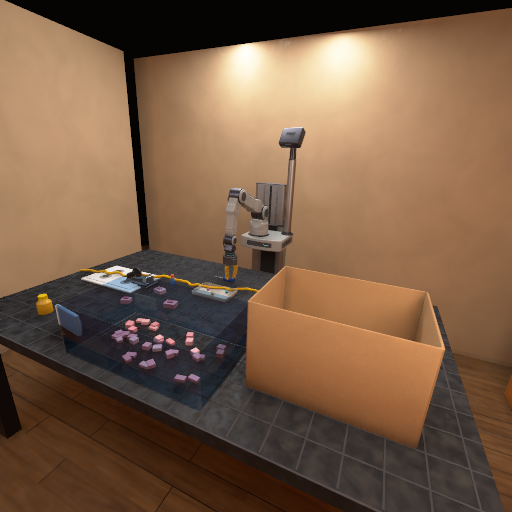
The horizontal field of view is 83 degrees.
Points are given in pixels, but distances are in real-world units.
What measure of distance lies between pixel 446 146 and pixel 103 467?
2860 millimetres

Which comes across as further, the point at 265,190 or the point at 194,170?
the point at 194,170

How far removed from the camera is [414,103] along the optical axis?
6.727 feet

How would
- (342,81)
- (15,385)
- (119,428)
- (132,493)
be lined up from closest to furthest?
1. (132,493)
2. (119,428)
3. (15,385)
4. (342,81)

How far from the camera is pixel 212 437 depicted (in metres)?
0.80

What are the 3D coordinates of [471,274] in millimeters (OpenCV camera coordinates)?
(1649, 142, 2192)

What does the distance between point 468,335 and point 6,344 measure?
2985mm

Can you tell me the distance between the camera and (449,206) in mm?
2132

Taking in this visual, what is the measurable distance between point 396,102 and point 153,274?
210.2 centimetres

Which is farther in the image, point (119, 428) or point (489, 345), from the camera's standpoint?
point (489, 345)

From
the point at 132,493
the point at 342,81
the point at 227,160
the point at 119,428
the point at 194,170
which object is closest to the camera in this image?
the point at 132,493

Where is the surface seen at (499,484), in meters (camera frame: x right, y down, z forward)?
(1.197, 1.124, 1.409)

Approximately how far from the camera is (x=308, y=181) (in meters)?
2.51

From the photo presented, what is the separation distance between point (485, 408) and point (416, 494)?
168.2 centimetres

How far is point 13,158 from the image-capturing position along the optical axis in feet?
6.73

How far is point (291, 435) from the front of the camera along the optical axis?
80.1cm

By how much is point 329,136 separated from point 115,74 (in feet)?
6.76

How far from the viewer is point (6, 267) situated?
2120 millimetres

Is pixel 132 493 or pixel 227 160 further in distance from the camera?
pixel 227 160

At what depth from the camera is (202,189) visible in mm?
2974

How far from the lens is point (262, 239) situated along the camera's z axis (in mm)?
1940

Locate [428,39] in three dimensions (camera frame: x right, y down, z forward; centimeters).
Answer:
(115.9, -145.5, 192.5)

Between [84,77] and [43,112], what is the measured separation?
50.4 centimetres
